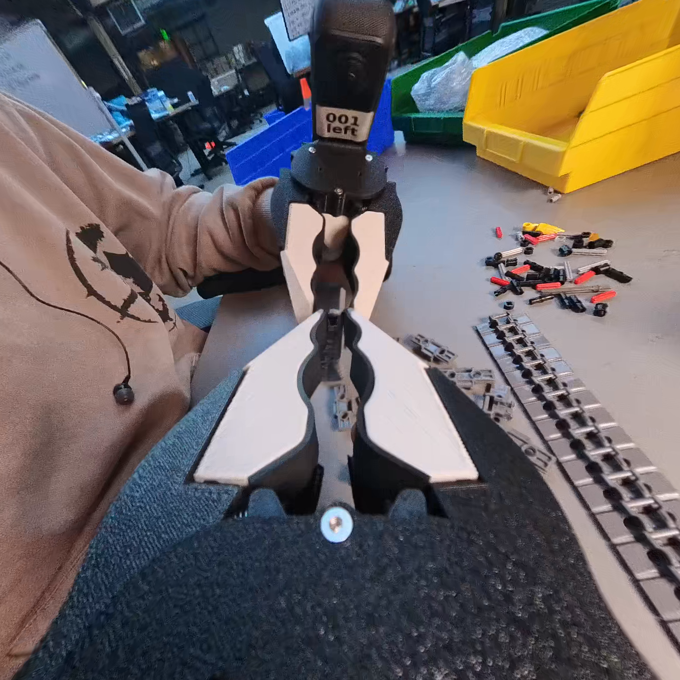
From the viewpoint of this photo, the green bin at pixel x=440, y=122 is forty-seven centimetres away.
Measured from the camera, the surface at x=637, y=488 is fourteen centimetres away.
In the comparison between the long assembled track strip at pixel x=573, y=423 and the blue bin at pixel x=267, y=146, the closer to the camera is the long assembled track strip.
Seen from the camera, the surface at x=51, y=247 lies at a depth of twenty-two centimetres.
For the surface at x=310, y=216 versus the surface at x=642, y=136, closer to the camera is the surface at x=310, y=216.
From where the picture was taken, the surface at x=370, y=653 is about four centimetres away.
